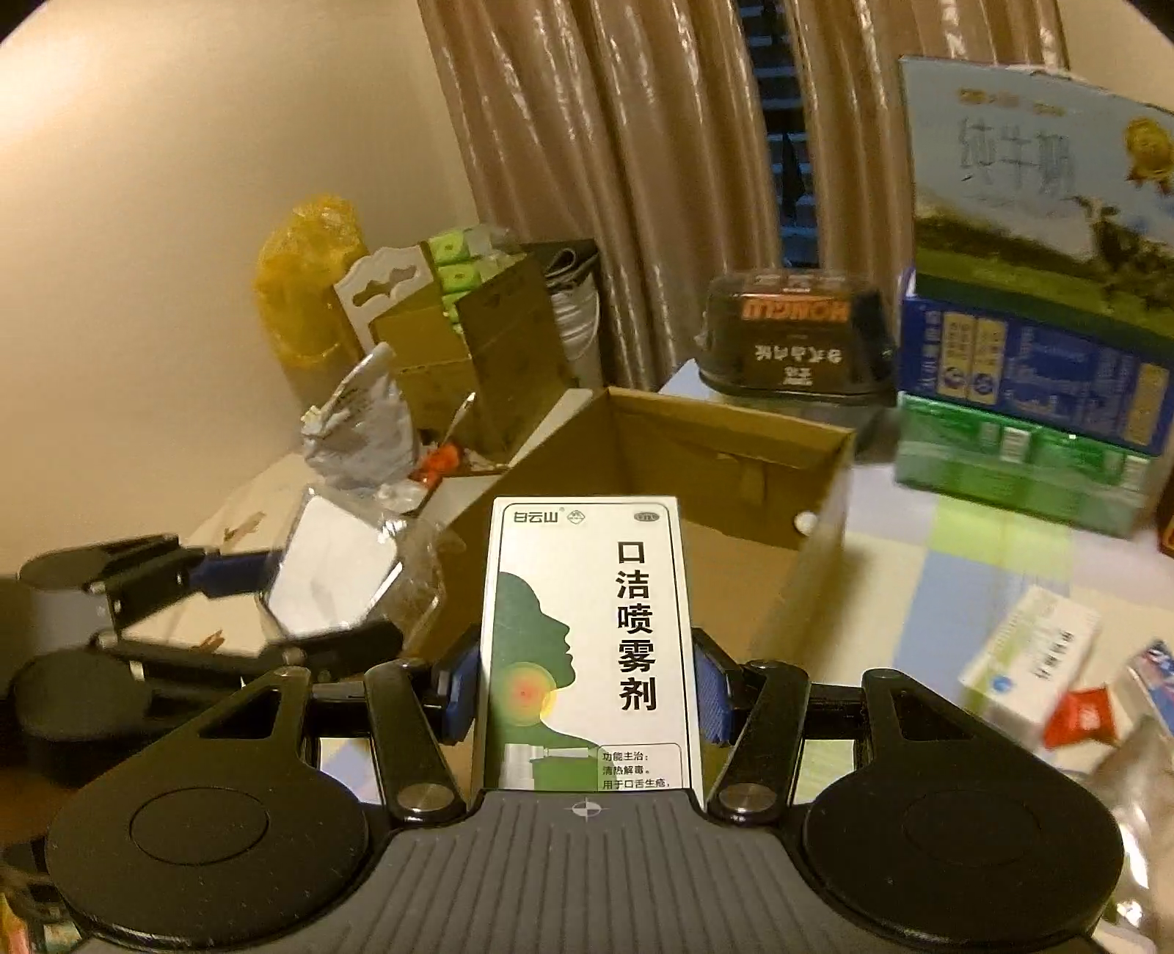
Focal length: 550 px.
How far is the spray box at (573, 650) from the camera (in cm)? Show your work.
Physical size ~ 4.4 cm
Edges: (480, 650), (692, 650)
Apparent size = 692 - 480 = 212 px
Distance from the camera = focal length * physical size / apparent size = 550 * 4.4 / 212 = 11.4 cm
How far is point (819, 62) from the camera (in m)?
0.90
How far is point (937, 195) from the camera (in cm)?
29.8
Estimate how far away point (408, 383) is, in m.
1.19
